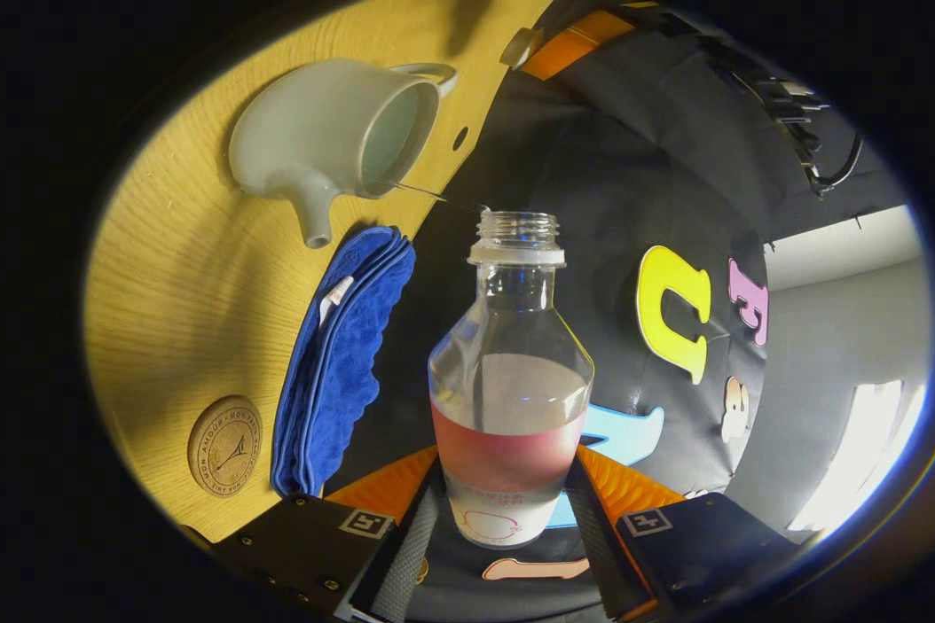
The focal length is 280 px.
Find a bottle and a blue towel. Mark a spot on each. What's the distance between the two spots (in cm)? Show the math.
Bottle: pixel (508, 362), depth ≈ 8.0 cm
Blue towel: pixel (331, 388), depth ≈ 21.6 cm
Difference in the image plane ≈ 16.6 cm
Depth difference = 21.6 - 8.0 = 13.6 cm
Straight-line distance = √(difference in the image plane² + depth difference²) = √(16.6² + 13.6²) = 21.5 cm
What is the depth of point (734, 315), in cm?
69.5
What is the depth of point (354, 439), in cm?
36.8
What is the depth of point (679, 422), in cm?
54.3
